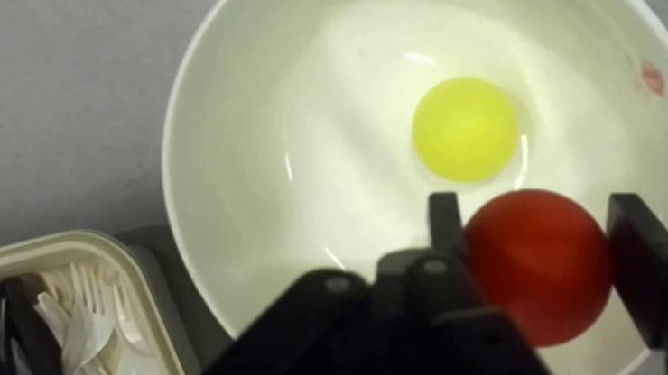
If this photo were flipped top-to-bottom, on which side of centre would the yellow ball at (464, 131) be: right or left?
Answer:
Right.
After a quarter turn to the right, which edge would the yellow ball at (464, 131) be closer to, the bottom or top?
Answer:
Bottom.
